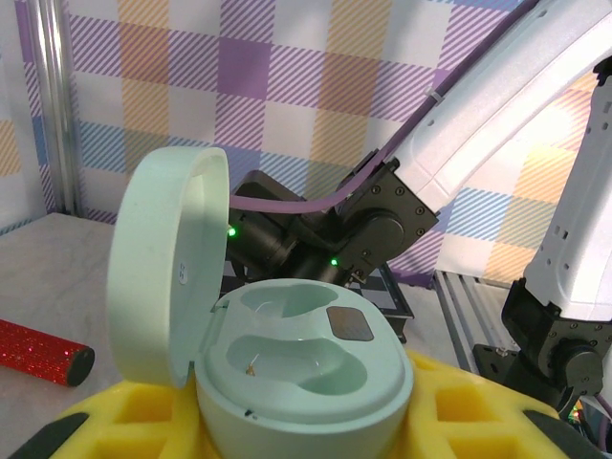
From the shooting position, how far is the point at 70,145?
27.86 inches

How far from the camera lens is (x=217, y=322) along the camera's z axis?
0.077 m

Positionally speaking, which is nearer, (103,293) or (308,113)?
(103,293)

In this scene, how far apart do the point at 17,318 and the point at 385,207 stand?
1.441ft

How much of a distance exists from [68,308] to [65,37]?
48.0cm

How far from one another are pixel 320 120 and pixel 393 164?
0.397 m

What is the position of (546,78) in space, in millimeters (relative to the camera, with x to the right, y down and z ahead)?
(160, -99, 241)

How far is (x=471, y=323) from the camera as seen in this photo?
1.813ft

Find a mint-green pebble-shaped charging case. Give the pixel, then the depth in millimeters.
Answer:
(316, 367), 69 millimeters

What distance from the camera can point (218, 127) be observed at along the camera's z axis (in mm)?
667

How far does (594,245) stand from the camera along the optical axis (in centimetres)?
30.0

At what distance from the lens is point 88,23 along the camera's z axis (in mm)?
630

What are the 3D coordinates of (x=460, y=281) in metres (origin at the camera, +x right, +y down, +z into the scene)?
(0.286, 0.091, 0.670)

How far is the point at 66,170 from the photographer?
2.344 feet

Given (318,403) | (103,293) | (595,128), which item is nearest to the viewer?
(318,403)

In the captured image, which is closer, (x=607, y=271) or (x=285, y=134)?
(x=607, y=271)

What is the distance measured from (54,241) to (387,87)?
0.593 metres

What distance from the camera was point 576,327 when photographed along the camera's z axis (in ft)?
1.067
